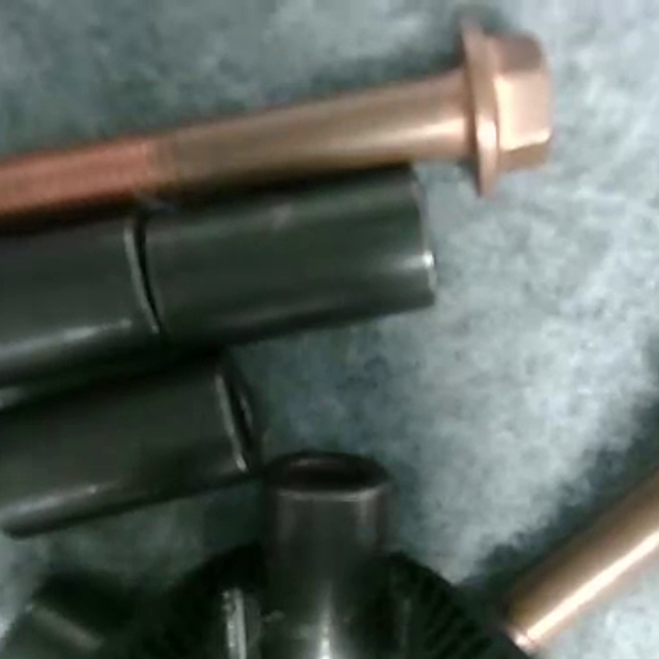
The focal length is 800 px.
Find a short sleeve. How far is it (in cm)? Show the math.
Location: (112, 441)
Opposite edges: (95, 386), (126, 508)
Apparent span = sqrt((126 - 95)^2 + (508 - 386)^2) = 126 px
Actual span ≈ 1.6 cm
Depth = focal length * actual span / apparent span = 800 * 1.6 / 126 = 10.2 cm
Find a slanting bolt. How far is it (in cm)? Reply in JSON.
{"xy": [647, 514], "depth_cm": 10.5}
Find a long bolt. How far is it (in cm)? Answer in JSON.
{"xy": [255, 142], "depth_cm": 9.4}
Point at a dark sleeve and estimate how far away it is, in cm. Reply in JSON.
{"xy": [325, 534], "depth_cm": 9.8}
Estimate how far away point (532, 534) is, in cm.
11.5
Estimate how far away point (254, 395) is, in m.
0.111
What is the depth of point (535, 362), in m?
0.109
